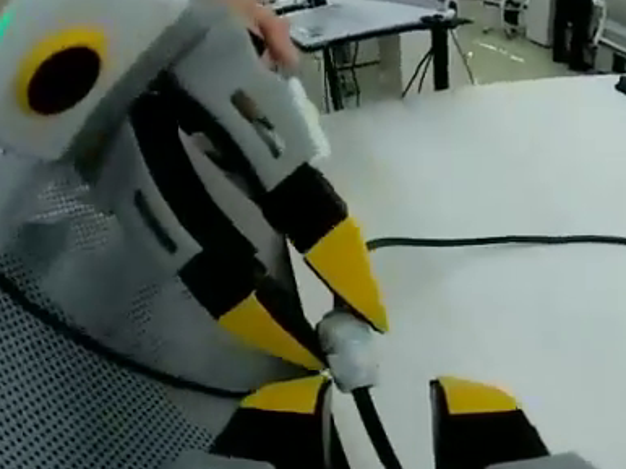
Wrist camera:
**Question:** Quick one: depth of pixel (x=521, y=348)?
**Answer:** 213 mm

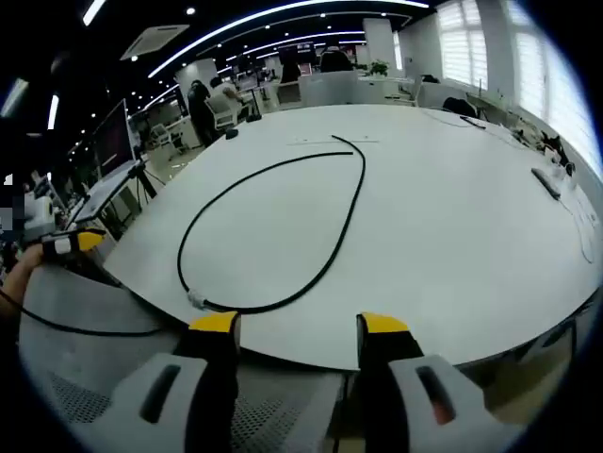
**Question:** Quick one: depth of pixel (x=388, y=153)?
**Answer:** 466 mm

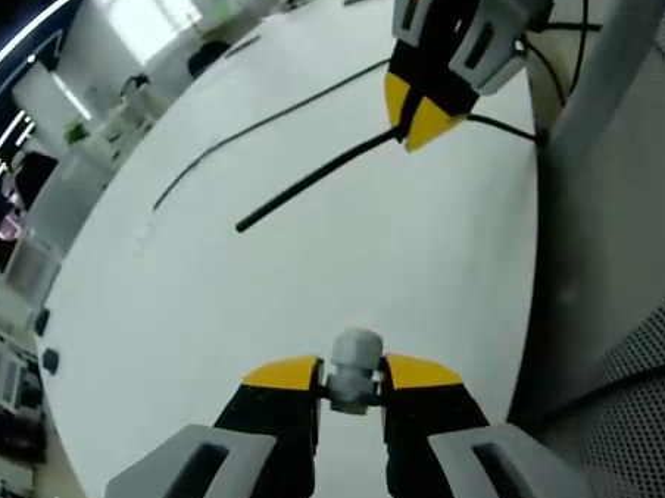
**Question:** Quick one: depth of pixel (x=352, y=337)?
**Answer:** 114 mm

